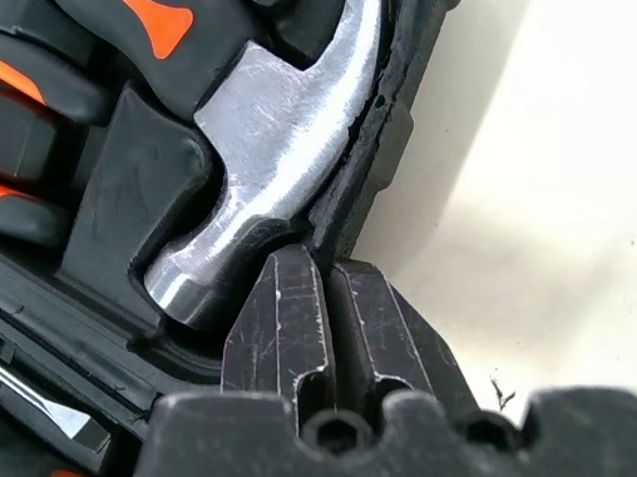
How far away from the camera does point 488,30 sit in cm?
12.5

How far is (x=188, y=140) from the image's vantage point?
12.0 cm

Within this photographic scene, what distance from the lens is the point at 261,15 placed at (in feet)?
0.38

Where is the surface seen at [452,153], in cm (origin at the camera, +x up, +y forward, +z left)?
(2.1, 12.5, -3.3)

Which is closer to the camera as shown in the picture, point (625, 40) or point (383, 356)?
point (383, 356)

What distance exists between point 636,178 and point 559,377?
1.88 inches

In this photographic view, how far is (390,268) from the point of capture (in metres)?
0.13

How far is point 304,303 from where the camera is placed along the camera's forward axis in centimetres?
7.5

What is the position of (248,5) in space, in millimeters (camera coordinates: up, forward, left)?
(54, 115, 16)

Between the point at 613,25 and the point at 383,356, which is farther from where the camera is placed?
the point at 613,25

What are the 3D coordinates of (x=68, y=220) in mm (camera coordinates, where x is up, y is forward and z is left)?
(5, 138, 72)

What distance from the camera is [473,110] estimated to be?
0.12 meters

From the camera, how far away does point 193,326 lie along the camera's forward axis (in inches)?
4.48

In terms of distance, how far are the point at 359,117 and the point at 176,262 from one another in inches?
2.14

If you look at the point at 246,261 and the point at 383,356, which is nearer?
the point at 383,356

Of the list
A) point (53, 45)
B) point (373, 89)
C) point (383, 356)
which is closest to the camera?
point (383, 356)

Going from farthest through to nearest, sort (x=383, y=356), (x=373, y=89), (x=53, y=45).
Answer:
(x=53, y=45), (x=373, y=89), (x=383, y=356)

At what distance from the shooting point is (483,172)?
123 millimetres

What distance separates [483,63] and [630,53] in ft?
0.10

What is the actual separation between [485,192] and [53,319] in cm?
11.1

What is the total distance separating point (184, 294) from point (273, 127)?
44mm

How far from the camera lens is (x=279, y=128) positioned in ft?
0.34

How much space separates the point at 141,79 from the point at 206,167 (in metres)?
0.04
